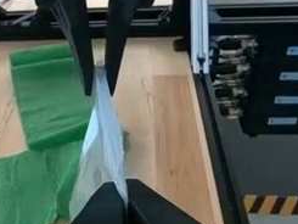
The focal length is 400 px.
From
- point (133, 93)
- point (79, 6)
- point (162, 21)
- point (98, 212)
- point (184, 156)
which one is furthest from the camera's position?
point (162, 21)

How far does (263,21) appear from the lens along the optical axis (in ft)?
1.98

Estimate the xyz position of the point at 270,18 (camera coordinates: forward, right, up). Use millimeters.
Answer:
(612, 171, 134)

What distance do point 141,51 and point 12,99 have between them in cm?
20.0

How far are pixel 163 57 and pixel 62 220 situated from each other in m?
0.30

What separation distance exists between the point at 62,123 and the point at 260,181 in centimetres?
109.3

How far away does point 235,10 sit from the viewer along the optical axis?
2.095 ft

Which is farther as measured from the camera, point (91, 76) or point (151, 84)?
point (151, 84)

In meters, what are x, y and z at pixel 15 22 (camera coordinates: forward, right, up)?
(0.598, -0.210, 0.141)

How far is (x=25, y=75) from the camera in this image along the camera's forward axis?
19.60 inches

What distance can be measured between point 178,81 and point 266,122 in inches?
9.61

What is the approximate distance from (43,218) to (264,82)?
1.446 ft

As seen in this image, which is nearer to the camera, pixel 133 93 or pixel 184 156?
pixel 184 156

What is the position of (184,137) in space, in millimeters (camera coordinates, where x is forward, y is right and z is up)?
(422, 35, -28)

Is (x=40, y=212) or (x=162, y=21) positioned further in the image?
(x=162, y=21)

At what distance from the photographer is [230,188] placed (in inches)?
14.57

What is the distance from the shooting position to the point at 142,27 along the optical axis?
606mm

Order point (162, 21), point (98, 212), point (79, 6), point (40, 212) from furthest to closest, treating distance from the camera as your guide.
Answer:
point (162, 21)
point (40, 212)
point (79, 6)
point (98, 212)

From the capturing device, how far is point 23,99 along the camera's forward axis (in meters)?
0.47

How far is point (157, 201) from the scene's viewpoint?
90mm

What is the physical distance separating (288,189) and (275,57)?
2.824 ft

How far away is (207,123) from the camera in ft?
1.45

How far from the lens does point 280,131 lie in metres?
0.70
